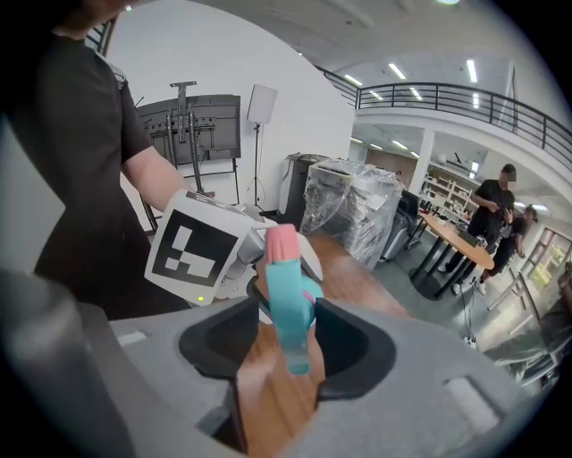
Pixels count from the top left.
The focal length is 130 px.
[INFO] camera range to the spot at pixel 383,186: 67.3 cm
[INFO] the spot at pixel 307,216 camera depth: 102.4 cm
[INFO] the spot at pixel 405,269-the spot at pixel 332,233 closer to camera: The spot at pixel 332,233
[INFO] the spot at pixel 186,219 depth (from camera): 7.5 cm
